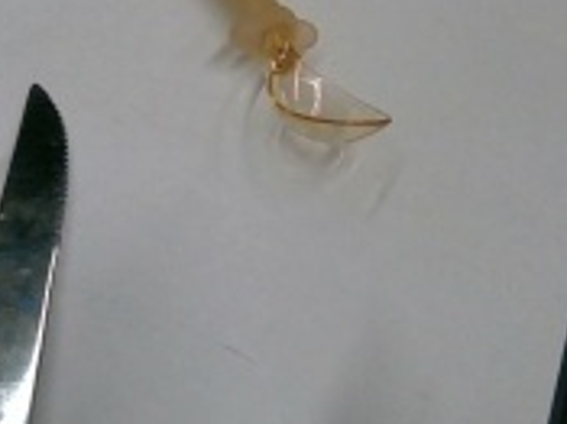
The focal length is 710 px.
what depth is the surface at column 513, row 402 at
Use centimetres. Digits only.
15.5

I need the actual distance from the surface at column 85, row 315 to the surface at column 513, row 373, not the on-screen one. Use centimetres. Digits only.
9.2

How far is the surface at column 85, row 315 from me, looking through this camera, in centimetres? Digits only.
14.3

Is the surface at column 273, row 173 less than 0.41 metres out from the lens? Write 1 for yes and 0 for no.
1

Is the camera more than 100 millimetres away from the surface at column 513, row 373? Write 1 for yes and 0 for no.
1

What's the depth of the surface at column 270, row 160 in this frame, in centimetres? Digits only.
18.9

